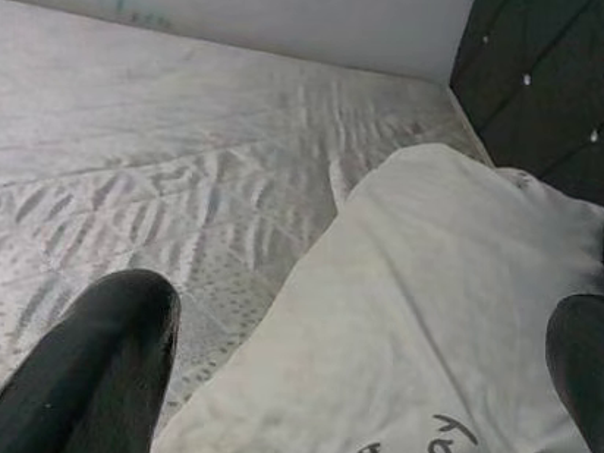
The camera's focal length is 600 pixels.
What's the depth of the point at (59, 280) in this frame (mm)? Answer: 656 mm.
Which one is more in the foreground, the point at (422, 134) or the point at (310, 374)? Answer: The point at (310, 374).
Of the point at (392, 112) and the point at (277, 144), which has the smaller depth? Answer: The point at (277, 144).
Please report the distance between the lens and the point at (217, 163). [mm] Answer: 952 mm.
At what distance from the camera does the point at (135, 106) appear (mm)? Answer: 1080 mm.
Let me check the distance from the point at (392, 112) to the point at (277, 144). [mm] Answer: 337 mm.
